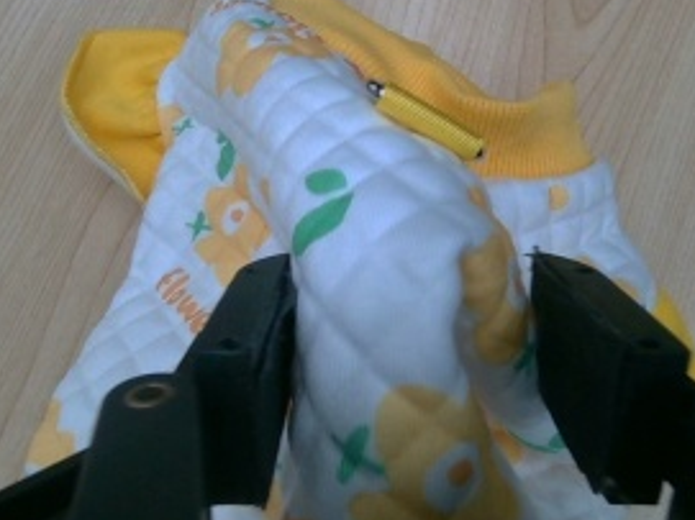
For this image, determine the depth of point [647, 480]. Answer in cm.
7cm
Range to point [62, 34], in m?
0.20m
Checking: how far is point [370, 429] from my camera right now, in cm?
7cm
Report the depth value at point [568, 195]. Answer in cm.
16cm
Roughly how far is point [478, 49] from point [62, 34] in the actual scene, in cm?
15cm
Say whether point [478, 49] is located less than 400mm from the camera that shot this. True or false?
True
